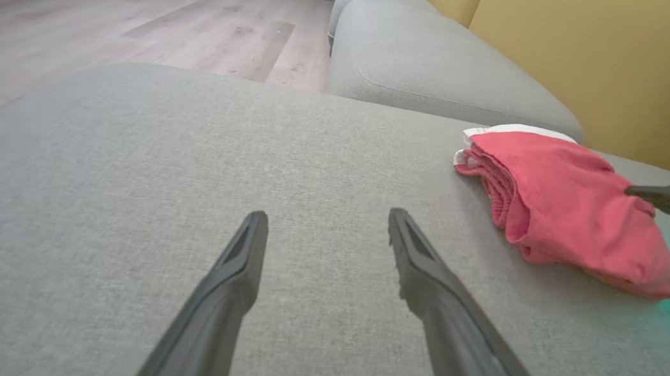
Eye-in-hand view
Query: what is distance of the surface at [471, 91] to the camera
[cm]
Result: roughly 67.1 centimetres
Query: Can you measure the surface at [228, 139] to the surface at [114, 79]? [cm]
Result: roughly 20.0 centimetres
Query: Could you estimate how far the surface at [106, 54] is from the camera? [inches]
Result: roughly 49.1 inches
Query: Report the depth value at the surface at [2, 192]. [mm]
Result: roughly 198 millimetres
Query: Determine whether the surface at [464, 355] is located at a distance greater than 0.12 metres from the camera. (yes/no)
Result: no
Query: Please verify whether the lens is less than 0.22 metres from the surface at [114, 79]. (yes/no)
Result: no
